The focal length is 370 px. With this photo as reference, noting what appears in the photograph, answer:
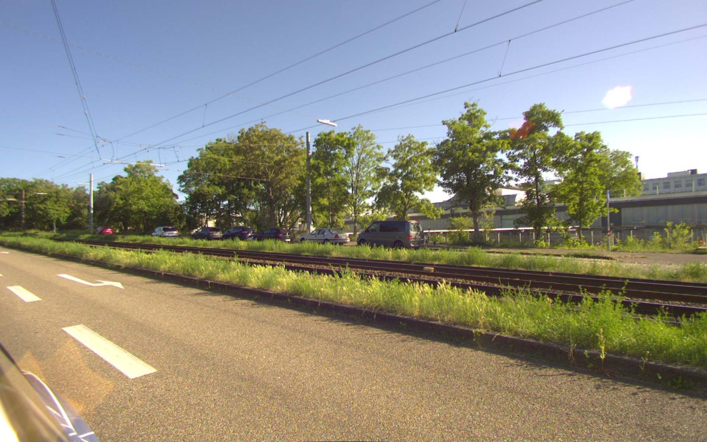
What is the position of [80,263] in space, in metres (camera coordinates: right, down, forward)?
(-11.31, 1.81, 15.53)

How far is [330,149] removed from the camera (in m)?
36.1

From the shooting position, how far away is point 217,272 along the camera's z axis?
9.13 metres

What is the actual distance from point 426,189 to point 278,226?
2445cm

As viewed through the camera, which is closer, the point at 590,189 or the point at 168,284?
the point at 168,284

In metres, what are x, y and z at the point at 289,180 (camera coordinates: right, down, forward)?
(-7.94, -5.20, 49.72)

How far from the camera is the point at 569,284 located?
28.1ft

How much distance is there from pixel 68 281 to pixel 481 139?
25.8 metres

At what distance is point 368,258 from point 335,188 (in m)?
25.2

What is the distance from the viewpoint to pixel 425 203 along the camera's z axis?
3453 centimetres

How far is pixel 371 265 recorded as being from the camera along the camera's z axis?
46.7 ft

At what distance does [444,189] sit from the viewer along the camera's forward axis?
2739cm

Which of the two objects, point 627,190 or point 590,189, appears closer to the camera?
point 590,189

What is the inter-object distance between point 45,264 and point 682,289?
21.4 meters

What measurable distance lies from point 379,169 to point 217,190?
23273mm

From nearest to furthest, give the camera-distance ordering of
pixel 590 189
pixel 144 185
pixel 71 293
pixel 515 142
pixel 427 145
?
pixel 71 293 < pixel 590 189 < pixel 515 142 < pixel 427 145 < pixel 144 185

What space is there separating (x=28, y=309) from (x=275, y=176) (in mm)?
38062

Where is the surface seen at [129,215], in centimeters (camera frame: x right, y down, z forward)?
(-4493, -82, 7536)

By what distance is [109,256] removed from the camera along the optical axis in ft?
45.7

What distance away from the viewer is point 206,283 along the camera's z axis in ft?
28.7

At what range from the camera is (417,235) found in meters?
22.9

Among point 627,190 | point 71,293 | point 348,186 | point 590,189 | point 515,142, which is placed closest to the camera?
point 71,293

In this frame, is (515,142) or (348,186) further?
(348,186)
